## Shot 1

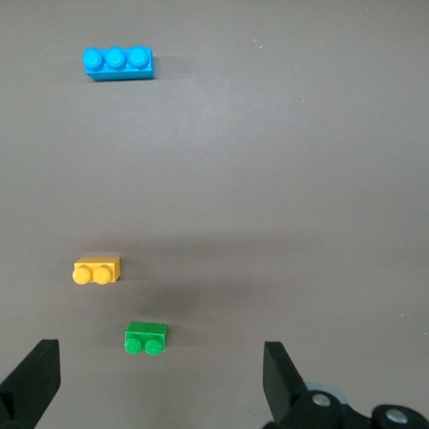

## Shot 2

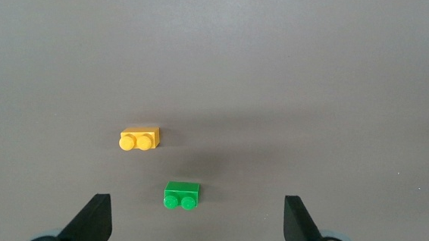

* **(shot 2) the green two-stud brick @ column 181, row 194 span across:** 2 inches
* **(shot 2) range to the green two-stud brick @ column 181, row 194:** 21 inches
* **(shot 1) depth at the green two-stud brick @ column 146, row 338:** 21 inches
